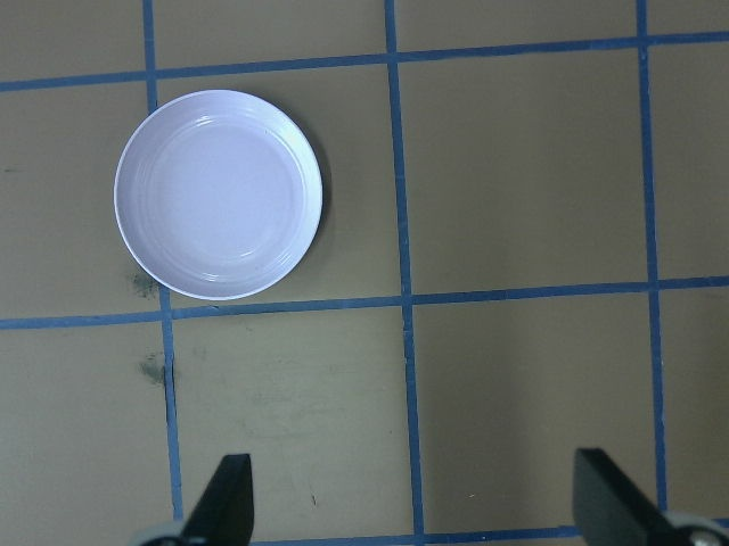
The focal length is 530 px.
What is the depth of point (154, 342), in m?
0.527
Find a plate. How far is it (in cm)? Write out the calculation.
Position in the image: (219, 181)
Opposite edges: (218, 90), (218, 299)
Size in the image = 299 − 90 = 209 px
Actual size ≈ 20.0 cm
Depth = focal length × actual size ÷ size in the image = 530 × 20.0 ÷ 209 = 50.7 cm
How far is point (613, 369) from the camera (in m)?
0.515
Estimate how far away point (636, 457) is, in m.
0.516
